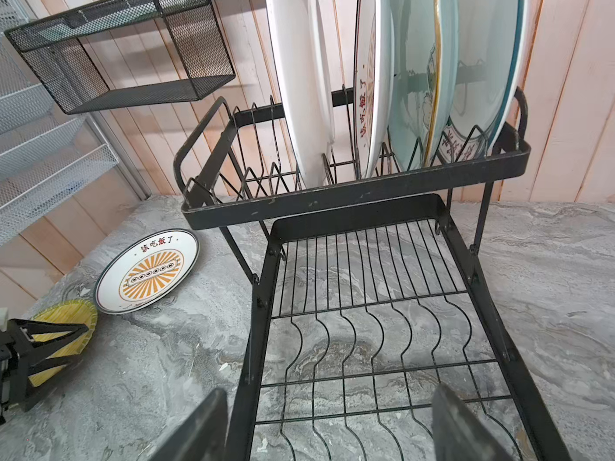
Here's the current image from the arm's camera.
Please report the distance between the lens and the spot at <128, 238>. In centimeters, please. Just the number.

72.7

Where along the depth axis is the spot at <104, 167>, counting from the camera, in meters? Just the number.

0.698

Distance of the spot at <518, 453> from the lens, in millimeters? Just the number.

264

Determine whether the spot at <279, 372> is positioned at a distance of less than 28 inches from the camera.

yes

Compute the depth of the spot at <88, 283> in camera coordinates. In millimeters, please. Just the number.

635

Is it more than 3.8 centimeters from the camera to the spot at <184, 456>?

yes

